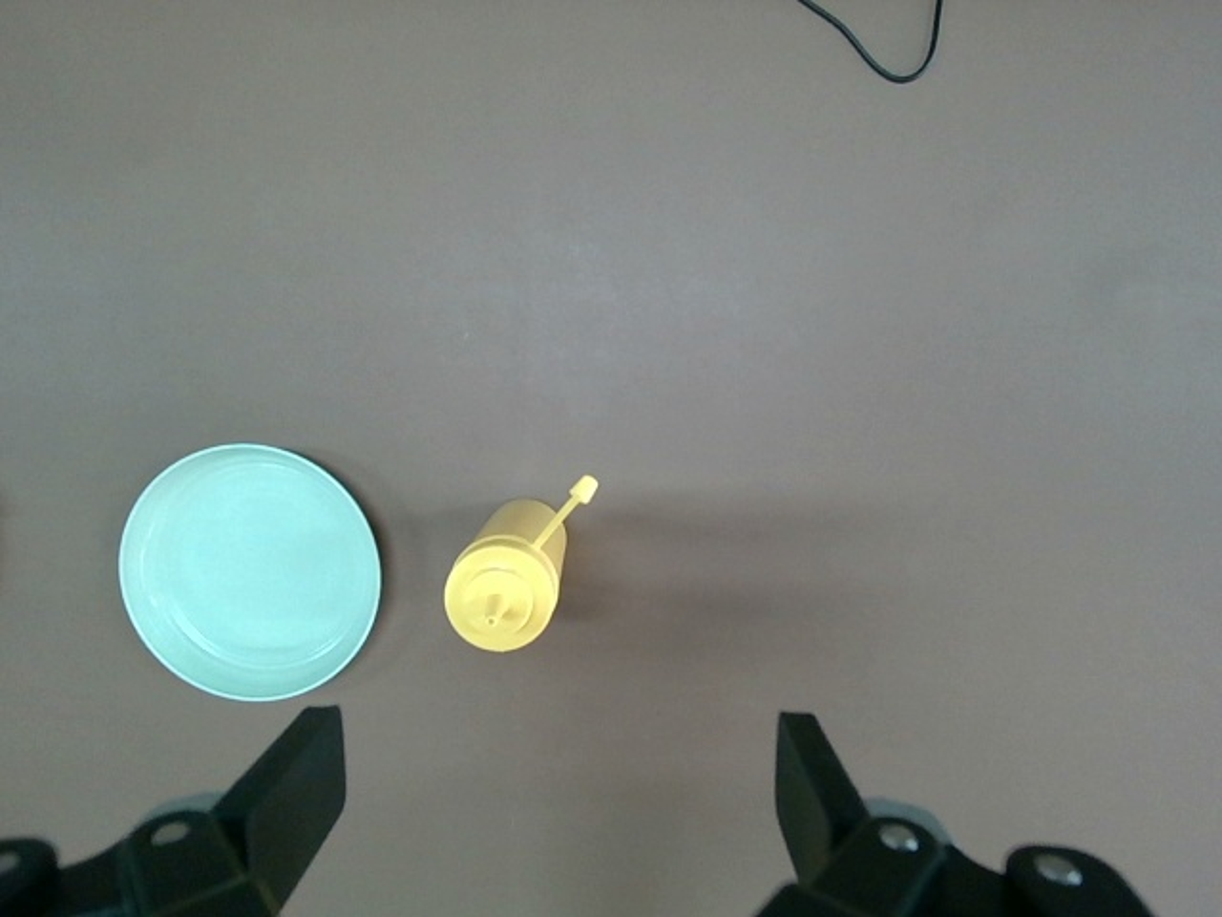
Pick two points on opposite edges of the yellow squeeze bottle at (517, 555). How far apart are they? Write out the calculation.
Real size ≈ 5.3 cm
Edges: (473, 540), (560, 570)
Apparent size = √((560 − 473)² + (570 − 540)²) = 92 px
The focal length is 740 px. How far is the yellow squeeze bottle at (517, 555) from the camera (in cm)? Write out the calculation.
Depth = focal length × real size ÷ apparent size = 740 × 5.3 ÷ 92 = 42.6 cm
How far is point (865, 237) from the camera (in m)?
0.551
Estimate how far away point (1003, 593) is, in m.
0.576
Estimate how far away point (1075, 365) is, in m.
0.559
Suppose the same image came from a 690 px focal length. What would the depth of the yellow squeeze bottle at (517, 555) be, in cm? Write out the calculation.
Depth = focal length × real size ÷ apparent size = 690 × 5.3 ÷ 92 = 39.8 cm
